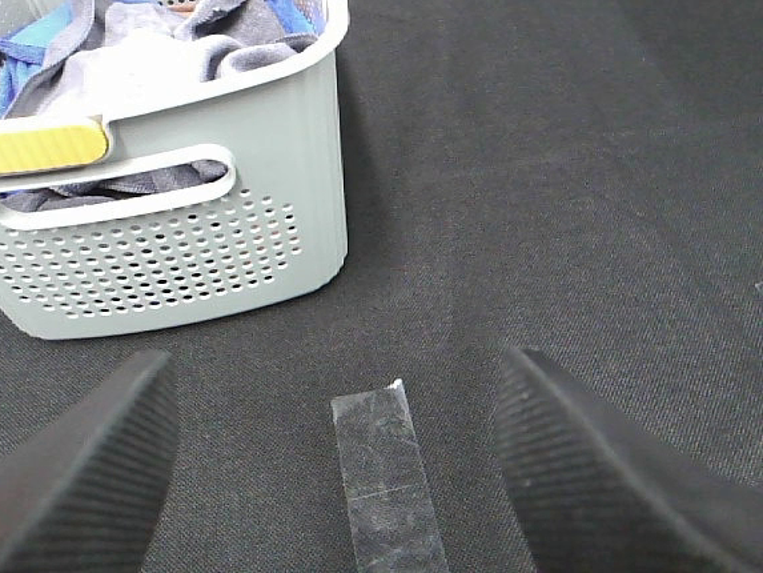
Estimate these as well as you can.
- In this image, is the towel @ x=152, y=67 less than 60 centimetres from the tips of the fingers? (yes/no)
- Yes
